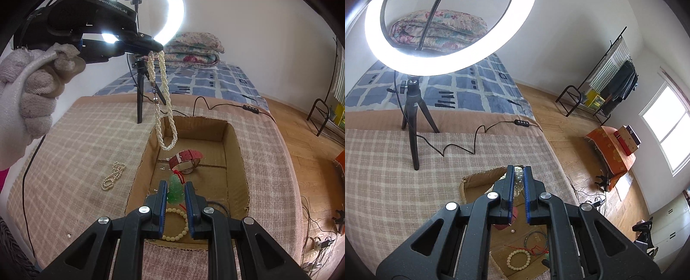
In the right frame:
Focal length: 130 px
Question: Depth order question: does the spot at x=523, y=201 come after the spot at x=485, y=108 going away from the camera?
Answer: nope

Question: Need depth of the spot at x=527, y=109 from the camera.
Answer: roughly 0.685 m

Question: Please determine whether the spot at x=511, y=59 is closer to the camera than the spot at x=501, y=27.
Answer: nope

